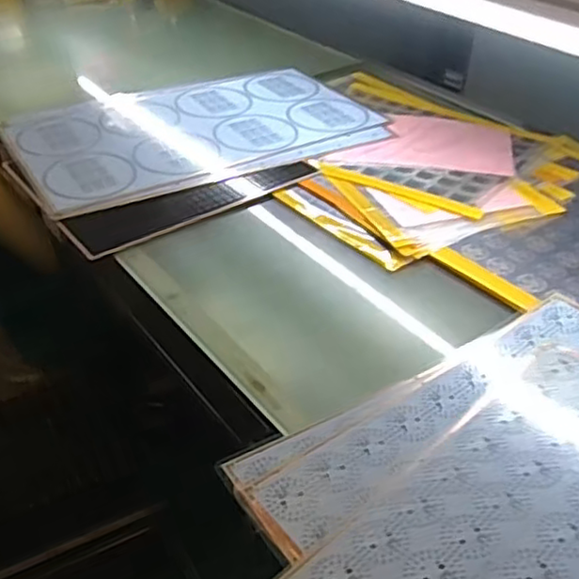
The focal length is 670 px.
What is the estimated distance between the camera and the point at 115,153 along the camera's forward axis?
1197 mm

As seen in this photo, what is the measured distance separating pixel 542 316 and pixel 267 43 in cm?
175.8

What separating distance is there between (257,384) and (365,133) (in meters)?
0.680

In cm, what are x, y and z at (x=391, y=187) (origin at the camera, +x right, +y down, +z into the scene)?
(16.1, -15.6, 108.8)

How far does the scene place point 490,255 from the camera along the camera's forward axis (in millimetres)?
947

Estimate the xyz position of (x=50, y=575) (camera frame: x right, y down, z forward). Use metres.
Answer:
(-0.440, 0.527, 1.163)

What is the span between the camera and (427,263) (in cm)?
95.1

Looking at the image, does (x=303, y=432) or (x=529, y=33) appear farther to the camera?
(x=529, y=33)

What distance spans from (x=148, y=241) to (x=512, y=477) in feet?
2.001

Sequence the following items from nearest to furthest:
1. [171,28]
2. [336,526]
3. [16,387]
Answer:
1. [336,526]
2. [16,387]
3. [171,28]

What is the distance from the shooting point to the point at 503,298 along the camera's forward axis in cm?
87.1

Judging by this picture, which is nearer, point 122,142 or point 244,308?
point 244,308

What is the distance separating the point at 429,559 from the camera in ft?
1.759

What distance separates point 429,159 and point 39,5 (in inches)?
68.13

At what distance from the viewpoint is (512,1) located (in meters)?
0.899

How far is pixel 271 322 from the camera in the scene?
0.814 metres

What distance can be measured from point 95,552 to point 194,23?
189.8cm

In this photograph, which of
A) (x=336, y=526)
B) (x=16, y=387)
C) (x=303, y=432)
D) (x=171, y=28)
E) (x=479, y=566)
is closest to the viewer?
(x=479, y=566)

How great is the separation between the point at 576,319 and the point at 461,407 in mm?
224

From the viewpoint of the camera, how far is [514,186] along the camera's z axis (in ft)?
3.562

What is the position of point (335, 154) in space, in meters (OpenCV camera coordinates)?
(0.078, -0.228, 1.197)

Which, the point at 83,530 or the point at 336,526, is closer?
the point at 336,526

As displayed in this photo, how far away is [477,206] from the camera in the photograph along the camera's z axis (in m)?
1.037
